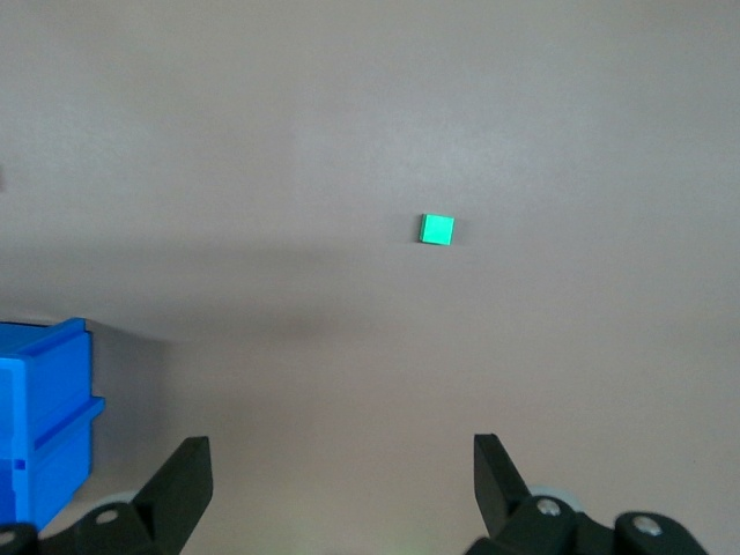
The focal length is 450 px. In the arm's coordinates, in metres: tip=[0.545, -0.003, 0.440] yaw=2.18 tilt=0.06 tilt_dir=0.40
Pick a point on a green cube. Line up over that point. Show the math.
Green cube: pixel (437, 226)
Spot straight below the gripper: (365, 264)
Gap right in the picture ≈ 0.093 m
Gap up in the picture ≈ 0.052 m
Picture right, in the arm's axes = (cos(yaw), sin(yaw)) = (cos(2.18), sin(2.18)) = (-0.572, 0.820)
Picture up, in the arm's axes = (-sin(yaw), cos(yaw)) = (-0.820, -0.572)
Move = gap right · picture right + gap up · picture up = 0.093 · (-0.572, 0.820) + 0.052 · (-0.820, -0.572) = (-0.096, 0.047) m
Target = tip + move = (0.545, -0.003) + (-0.096, 0.047) = (0.449, 0.044) m
Distance to move = √((-0.096)² + 0.047²) = 0.107 m
Already lined up (within 0.02 m)? 0.107 ≥ 0.02, so no
